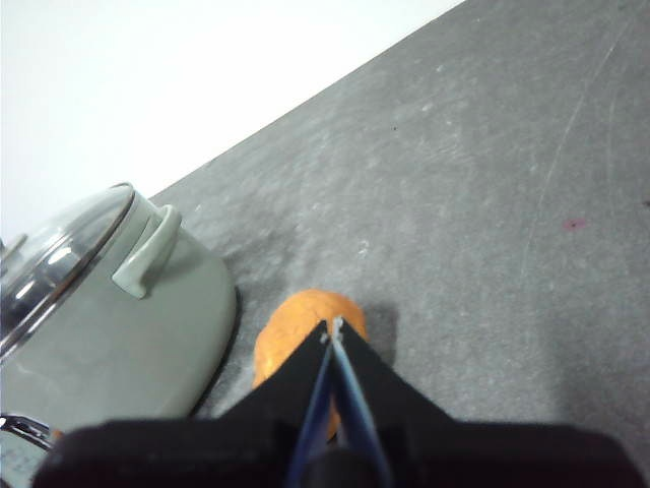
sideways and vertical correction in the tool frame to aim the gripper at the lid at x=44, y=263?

Left: 202 millimeters, down: 58 millimeters

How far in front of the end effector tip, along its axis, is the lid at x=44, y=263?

About 180 millimeters

